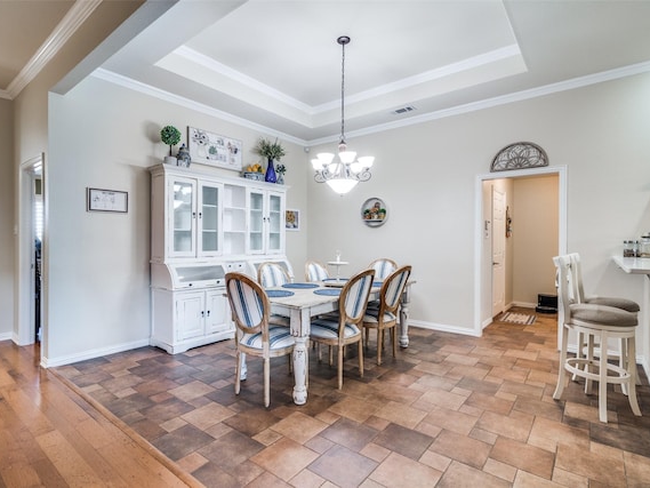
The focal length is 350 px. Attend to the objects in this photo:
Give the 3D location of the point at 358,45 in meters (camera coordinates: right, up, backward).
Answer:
(0.32, 1.96, -3.51)

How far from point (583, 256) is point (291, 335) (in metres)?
3.21

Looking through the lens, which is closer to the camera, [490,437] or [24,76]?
[490,437]

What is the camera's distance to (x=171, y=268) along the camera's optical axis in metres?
3.70

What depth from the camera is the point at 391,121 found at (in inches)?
197

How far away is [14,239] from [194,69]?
116 inches

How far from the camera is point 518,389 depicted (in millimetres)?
2918

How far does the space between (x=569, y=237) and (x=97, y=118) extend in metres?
5.05

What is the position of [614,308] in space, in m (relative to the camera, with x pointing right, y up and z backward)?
(2.14, -0.48, -2.71)

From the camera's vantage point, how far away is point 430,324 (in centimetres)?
483

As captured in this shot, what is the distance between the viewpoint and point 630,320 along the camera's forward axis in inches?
95.4

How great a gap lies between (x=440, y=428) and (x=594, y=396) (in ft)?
4.61

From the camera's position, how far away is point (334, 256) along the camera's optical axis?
18.9 ft

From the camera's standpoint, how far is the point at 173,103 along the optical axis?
4100 millimetres

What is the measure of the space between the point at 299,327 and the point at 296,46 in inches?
108

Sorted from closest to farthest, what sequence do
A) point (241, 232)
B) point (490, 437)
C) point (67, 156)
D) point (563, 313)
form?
1. point (490, 437)
2. point (563, 313)
3. point (67, 156)
4. point (241, 232)

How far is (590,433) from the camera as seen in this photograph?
7.42 ft

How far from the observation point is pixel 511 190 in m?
6.50

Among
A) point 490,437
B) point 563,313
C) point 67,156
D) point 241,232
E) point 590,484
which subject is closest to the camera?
point 590,484

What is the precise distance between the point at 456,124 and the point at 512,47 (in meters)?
1.07

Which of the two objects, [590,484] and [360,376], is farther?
[360,376]

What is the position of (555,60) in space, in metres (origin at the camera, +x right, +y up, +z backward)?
(2.15, 1.72, -3.39)

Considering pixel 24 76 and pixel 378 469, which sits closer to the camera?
pixel 378 469
